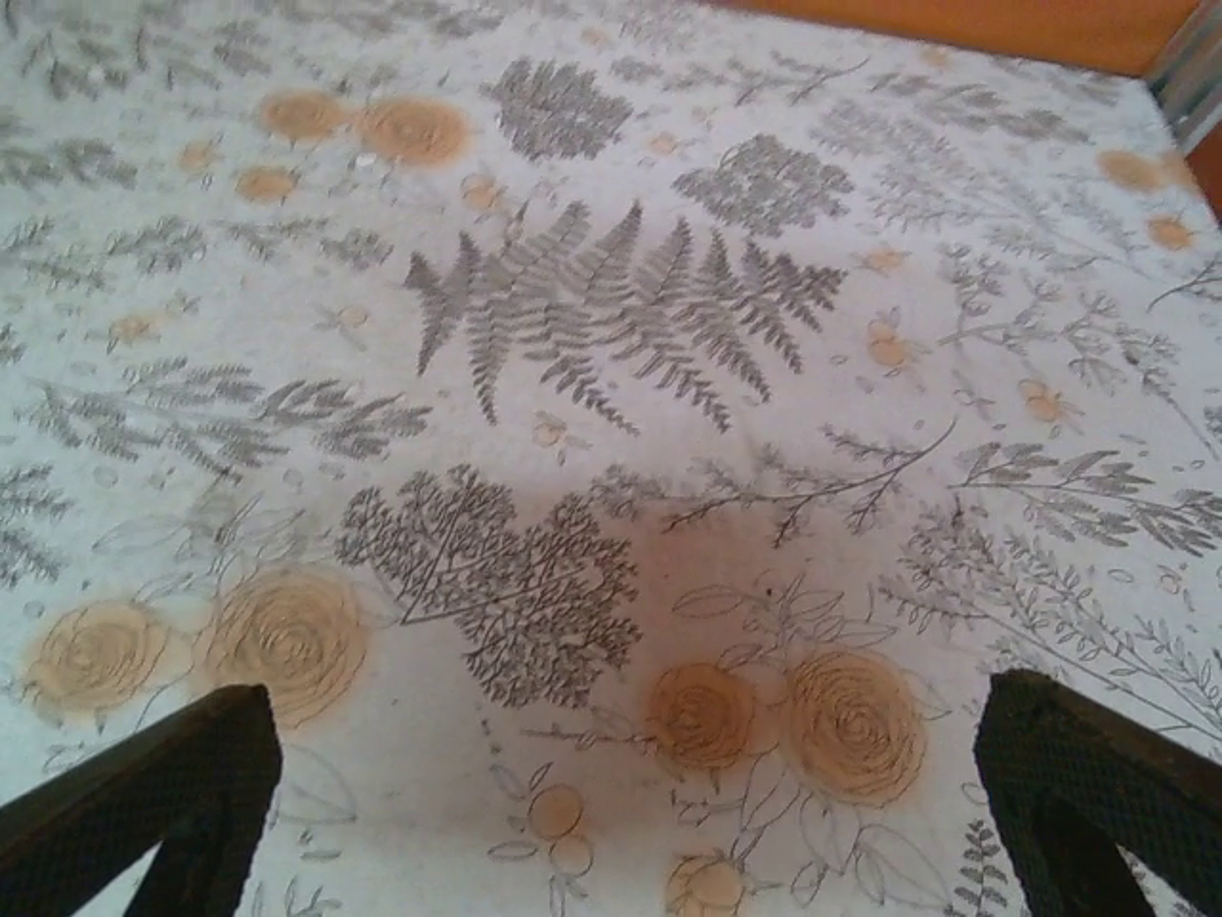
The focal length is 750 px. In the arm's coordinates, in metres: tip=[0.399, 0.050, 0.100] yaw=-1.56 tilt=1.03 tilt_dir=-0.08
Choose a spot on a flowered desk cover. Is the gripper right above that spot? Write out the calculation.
Flowered desk cover: pixel (613, 400)
Where the gripper would land: (566, 806)
Gap right in the image ~ 0.011 m
Gap up in the image ~ 0.115 m
Image right, in the arm's axes = (cos(yaw), sin(yaw)) = (cos(-1.56), sin(-1.56)) = (0.011, -1.000)
Image up, in the arm's axes = (-sin(yaw), cos(yaw)) = (1.000, 0.011)
Move = gap right * image right + gap up * image up = 0.011 * (0.011, -1.000) + 0.115 * (1.000, 0.011) = (0.115, -0.010) m
Goal = tip + move = (0.399, 0.050) + (0.115, -0.010) = (0.514, 0.040) m
Length of the move = sqrt(0.115**2 + (-0.010)**2) = 0.115 m
Lined up (within 0.02 m)? 0.115 >= 0.02, so no
